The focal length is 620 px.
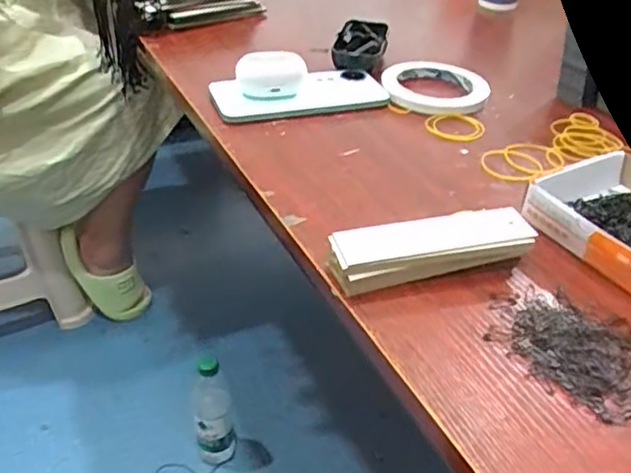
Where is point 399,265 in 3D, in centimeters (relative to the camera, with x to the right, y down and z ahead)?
(5.0, 1.8, 36.9)

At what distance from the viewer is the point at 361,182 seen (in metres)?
0.482

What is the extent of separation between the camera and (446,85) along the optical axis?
648 millimetres

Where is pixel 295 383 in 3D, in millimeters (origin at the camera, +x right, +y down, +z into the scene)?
(-40, 297, 1252)

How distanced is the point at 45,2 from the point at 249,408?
840 mm

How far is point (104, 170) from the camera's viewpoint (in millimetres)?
1043

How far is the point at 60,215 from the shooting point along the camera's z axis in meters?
1.090

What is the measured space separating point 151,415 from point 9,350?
13.50 inches

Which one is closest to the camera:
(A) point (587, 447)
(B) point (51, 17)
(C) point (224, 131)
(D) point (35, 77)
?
(A) point (587, 447)

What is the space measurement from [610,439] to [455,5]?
3.207 ft

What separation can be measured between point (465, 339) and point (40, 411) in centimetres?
107.2

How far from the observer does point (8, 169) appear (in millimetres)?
1009

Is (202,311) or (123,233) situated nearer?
(123,233)

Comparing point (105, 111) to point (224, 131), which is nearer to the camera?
point (224, 131)

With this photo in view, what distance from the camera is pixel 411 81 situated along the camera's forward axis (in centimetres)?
64.2

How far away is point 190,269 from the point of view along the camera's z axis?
1.790 m

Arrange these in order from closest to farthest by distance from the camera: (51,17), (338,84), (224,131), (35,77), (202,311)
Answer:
(224,131)
(338,84)
(35,77)
(51,17)
(202,311)

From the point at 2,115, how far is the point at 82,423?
575mm

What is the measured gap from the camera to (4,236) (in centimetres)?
148.7

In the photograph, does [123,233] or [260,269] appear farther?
[260,269]

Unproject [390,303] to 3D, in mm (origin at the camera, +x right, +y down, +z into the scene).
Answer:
(45, 40, 366)

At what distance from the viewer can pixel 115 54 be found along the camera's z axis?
0.866 meters

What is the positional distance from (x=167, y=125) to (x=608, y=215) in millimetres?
769
